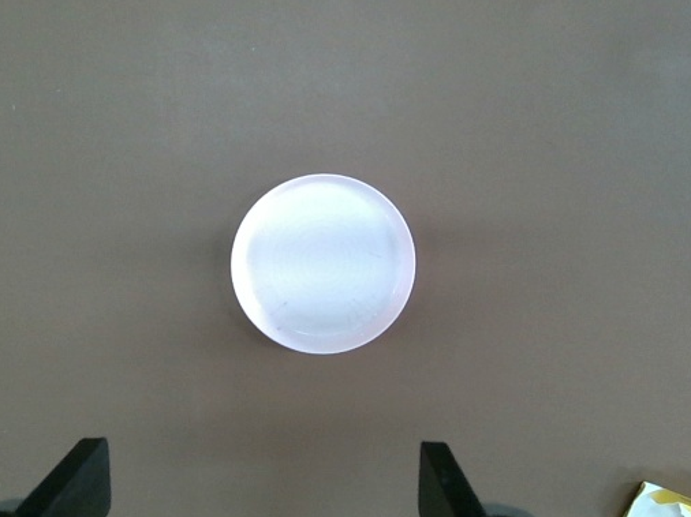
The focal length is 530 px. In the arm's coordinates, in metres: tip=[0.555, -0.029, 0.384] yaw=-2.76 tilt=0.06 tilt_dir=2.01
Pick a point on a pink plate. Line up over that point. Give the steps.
Pink plate: at (322, 263)
Spot straight below the gripper: (288, 253)
Gap right in the image ≈ 0.035 m
Gap up in the image ≈ -0.012 m
Image right, in the arm's axes = (cos(yaw), sin(yaw)) = (cos(-2.76), sin(-2.76)) = (-0.928, -0.372)
Image up, in the arm's axes = (-sin(yaw), cos(yaw)) = (0.372, -0.928)
Move = gap right · image right + gap up · image up = 0.035 · (-0.928, -0.372) + (-0.012) · (0.372, -0.928) = (-0.037, -0.002) m
New position = tip + move = (0.555, -0.029) + (-0.037, -0.002) = (0.518, -0.031) m
Distance to move = √((-0.037)² + (-0.002)²) = 0.037 m
Lined up before the move (within 0.02 m)? 0.037 ≥ 0.02, so no
